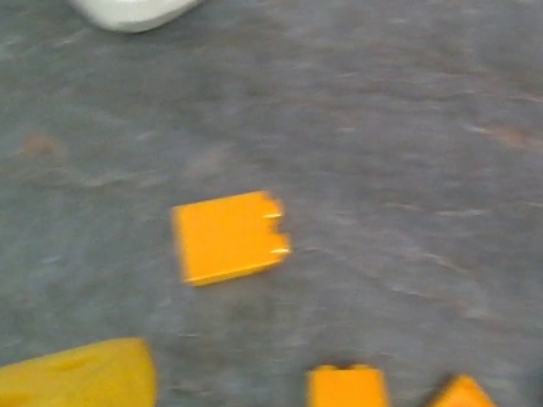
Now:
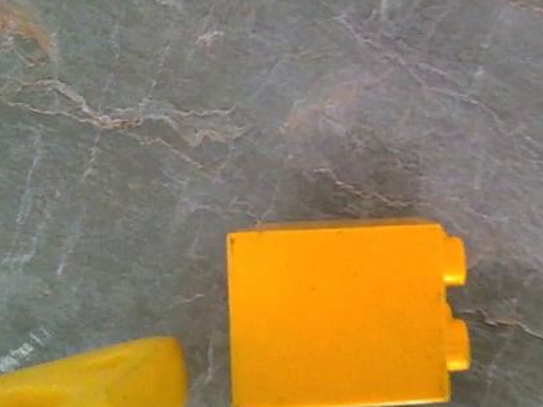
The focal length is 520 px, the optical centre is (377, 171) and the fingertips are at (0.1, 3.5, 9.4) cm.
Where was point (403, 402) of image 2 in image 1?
[257, 265]
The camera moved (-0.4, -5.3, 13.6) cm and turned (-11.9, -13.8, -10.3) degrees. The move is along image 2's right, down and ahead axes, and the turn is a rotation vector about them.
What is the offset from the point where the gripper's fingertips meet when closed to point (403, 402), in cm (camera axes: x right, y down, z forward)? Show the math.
Same point in image 1: (257, 265)
Lens distortion: small
Without the rotation = (257, 265) rotated by (11.9, 13.8, 10.3) degrees = (380, 144)
Parallax in y = 144 − 402 = -258 px
Pixels from centre = 144 − 171 = -27 px
Depth = (focal length × move down − pixels from centre × move ahead) ÷ parallax = (520 × (-5.3) − (-27) × 13.6) ÷ (-258) = (-2756 − (-367.2)) ÷ (-258) = -2388.8 ÷ (-258) = 9.3 cm
Right of the camera = (x − centre x) × depth ÷ focal length = (403 − 377) × 9.3 ÷ 520 = 0.5 cm
Down from the camera = (y − centre y) × depth ÷ focal length = (402 − 171) × 9.3 ÷ 520 = 4.1 cm
Offset = (right, down, depth) − fingertips = (0.5, 4.1, 9.3) − (0.1, 3.5, 9.4) = (0.4, 0.6, -0.1) cm
Between the fingers? yes
